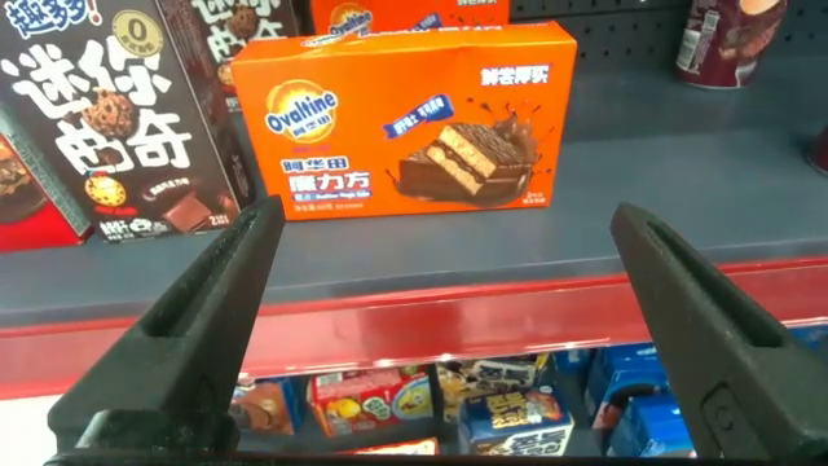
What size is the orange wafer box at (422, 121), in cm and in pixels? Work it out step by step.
Real size ≈ 17.3 cm
Edges: (248, 131), (565, 114)
Apparent size = √((565 − 248)² + (131 − 114)²) = 317 px
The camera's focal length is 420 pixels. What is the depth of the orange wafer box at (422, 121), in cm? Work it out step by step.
Distance from the camera = focal length × real size ÷ apparent size = 420 × 17.3 ÷ 317 = 22.9 cm
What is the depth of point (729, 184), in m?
0.28
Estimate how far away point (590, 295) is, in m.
0.23
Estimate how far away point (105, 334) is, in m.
0.22
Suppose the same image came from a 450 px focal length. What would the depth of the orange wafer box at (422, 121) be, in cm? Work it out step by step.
Distance from the camera = focal length × real size ÷ apparent size = 450 × 17.3 ÷ 317 = 24.6 cm
